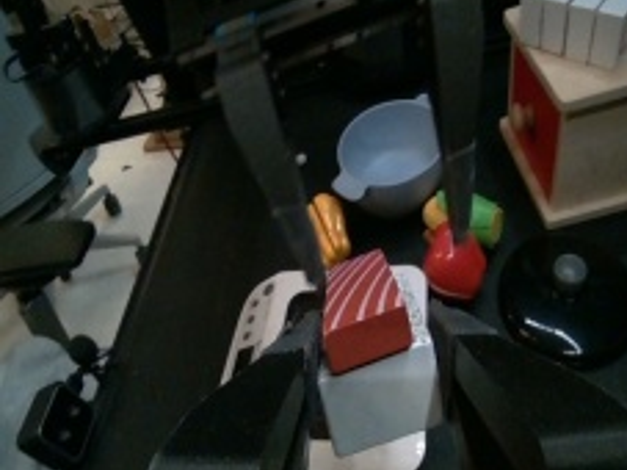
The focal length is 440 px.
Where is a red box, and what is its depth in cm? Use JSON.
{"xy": [622, 103], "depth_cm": 36.5}
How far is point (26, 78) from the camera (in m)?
0.66
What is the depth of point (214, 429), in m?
0.08
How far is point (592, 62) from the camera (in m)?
0.37
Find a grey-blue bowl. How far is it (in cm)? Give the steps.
Position in the image: (385, 158)
Edges: (375, 106), (395, 215)
Span in pixels = √((395 - 375)² + (215 - 106)²) = 111 px
Physical span ≈ 11.6 cm
Depth = focal length × physical span / span in pixels = 440 × 11.6 / 111 = 46.0 cm
